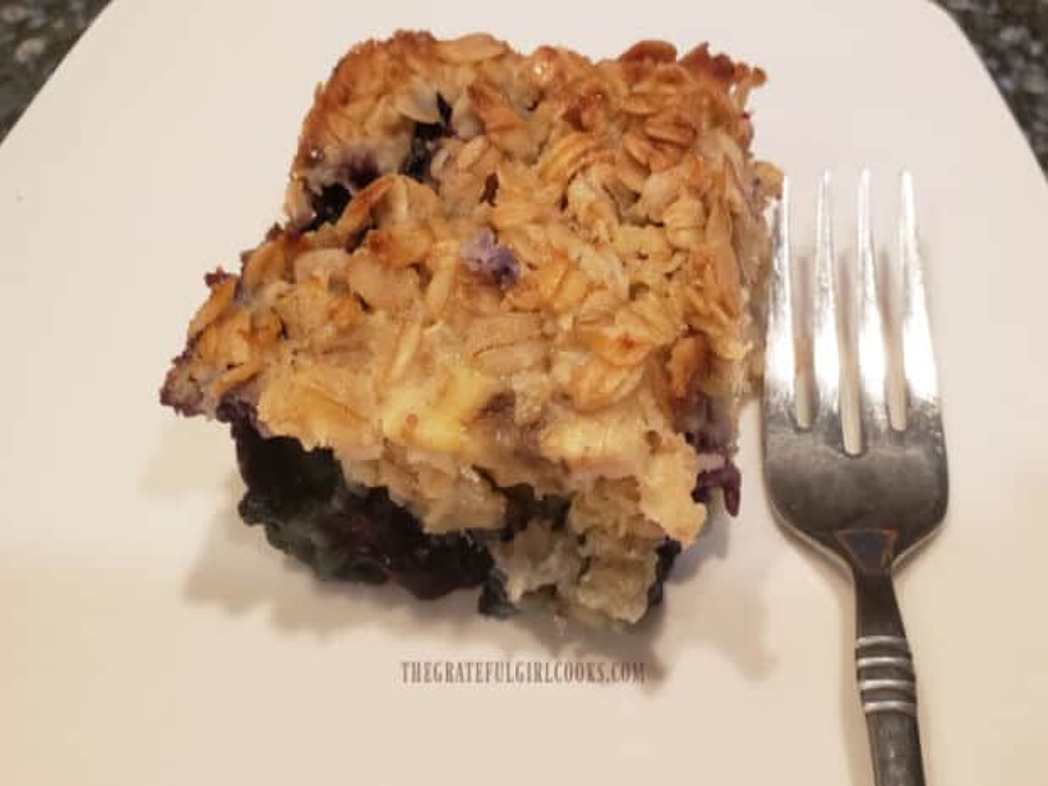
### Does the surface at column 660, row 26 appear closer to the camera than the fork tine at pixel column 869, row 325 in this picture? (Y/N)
N

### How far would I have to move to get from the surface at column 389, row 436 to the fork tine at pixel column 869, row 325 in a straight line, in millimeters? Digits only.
87

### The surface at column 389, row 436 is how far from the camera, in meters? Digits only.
0.250

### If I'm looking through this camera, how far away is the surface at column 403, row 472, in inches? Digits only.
10.3

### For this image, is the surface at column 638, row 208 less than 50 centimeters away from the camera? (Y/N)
Y

